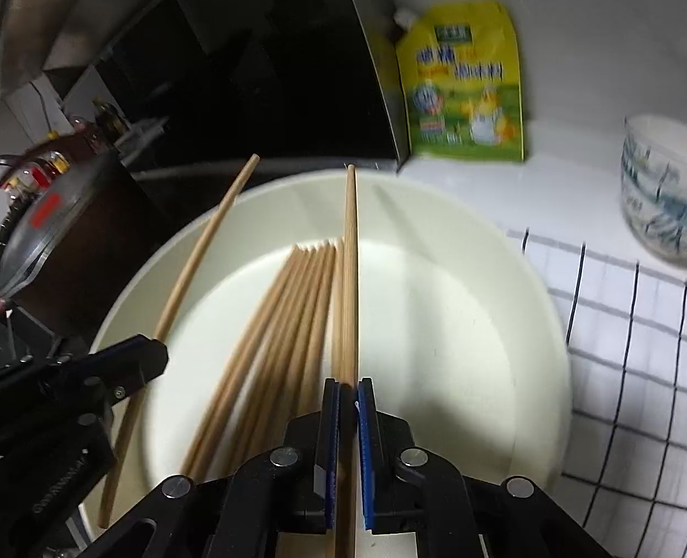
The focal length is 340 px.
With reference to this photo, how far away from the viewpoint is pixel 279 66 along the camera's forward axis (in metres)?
0.31

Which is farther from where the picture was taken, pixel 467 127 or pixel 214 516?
pixel 467 127

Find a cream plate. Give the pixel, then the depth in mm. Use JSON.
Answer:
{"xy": [509, 324], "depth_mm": 164}

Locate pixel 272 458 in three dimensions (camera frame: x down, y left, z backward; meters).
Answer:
(0.043, 0.017, -0.073)

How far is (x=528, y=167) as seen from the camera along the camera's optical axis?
1.005 ft

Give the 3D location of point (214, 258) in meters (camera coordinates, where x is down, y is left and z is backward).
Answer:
(-0.019, 0.107, -0.268)

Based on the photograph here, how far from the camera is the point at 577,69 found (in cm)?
22.3

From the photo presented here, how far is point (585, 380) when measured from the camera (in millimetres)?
167

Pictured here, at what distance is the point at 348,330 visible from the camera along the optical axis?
0.14 metres

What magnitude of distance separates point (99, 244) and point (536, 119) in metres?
0.43

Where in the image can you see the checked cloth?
(676, 357)

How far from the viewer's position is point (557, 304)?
0.661ft

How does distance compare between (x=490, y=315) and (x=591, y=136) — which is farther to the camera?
(x=591, y=136)

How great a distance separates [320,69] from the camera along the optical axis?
0.29 m

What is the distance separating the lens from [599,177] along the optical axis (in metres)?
0.27

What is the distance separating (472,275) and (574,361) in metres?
0.09

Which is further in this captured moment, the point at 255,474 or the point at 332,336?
the point at 332,336

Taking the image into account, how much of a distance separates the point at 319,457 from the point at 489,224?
0.14m

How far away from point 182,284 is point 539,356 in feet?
0.58
